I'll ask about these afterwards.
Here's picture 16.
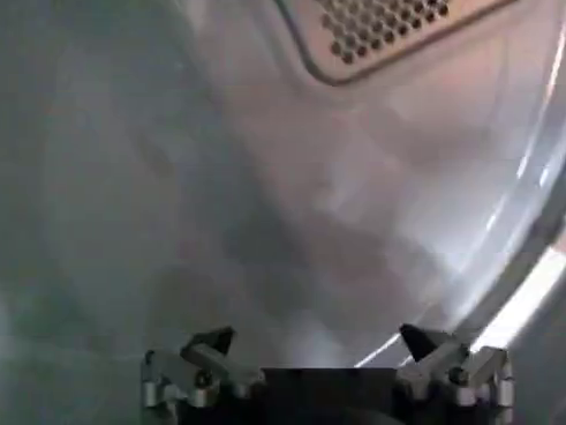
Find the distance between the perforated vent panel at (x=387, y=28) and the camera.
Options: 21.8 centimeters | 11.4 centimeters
21.8 centimeters
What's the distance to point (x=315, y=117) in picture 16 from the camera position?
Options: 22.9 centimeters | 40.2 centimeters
22.9 centimeters
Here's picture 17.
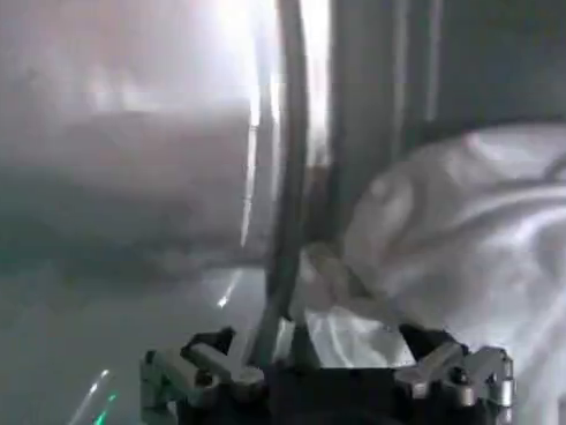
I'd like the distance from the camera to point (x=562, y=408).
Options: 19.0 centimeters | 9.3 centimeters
19.0 centimeters
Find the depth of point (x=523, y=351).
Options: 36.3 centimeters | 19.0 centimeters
19.0 centimeters
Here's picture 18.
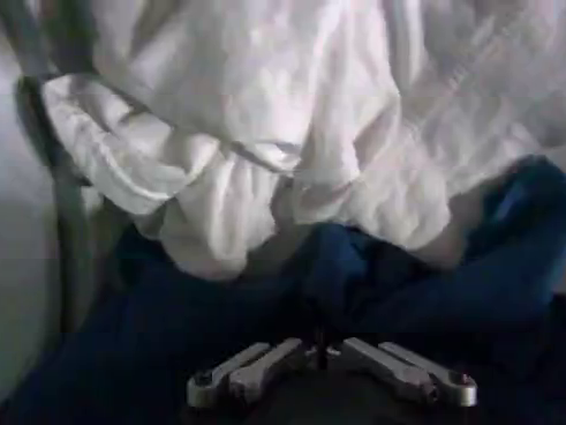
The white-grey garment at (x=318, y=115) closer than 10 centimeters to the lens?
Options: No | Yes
No
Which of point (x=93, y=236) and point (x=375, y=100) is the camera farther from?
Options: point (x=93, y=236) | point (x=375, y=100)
point (x=93, y=236)
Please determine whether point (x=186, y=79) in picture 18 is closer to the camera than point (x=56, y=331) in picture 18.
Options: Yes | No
Yes
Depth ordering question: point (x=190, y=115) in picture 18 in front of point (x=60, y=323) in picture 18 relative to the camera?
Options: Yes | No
Yes
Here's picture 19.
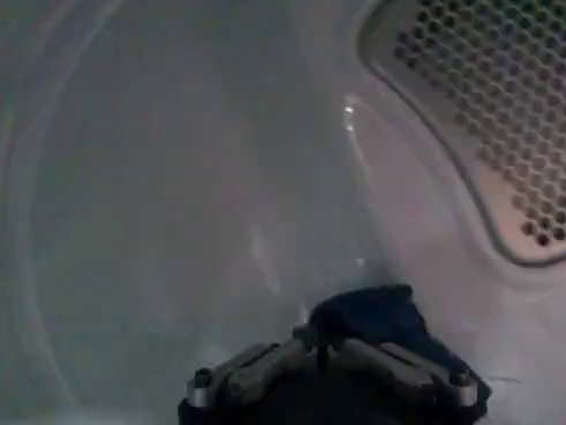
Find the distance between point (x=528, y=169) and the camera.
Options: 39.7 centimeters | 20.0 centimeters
20.0 centimeters
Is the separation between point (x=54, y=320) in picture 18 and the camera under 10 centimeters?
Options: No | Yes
No
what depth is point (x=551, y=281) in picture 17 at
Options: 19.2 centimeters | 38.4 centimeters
19.2 centimeters
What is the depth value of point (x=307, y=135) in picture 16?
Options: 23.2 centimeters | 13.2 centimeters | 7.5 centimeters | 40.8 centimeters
23.2 centimeters
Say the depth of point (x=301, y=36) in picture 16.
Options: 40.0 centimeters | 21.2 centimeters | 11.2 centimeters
21.2 centimeters
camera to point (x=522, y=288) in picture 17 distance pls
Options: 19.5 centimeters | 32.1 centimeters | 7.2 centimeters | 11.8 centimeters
19.5 centimeters
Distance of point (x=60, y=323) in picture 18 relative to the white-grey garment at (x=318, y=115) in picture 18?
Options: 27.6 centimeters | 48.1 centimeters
27.6 centimeters
